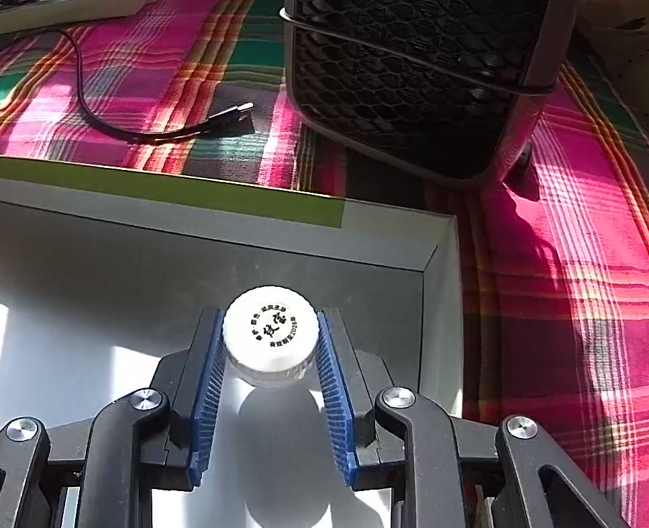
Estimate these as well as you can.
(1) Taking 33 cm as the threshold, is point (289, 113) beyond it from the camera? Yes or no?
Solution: No
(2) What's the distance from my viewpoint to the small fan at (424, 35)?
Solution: 12.8 cm
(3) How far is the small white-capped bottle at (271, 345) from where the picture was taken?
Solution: 11.0 cm
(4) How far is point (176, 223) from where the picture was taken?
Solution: 15.3 cm
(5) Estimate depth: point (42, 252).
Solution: 14.9 cm
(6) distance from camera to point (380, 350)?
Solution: 14.2 cm
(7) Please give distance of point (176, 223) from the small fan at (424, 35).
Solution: 11.8 cm
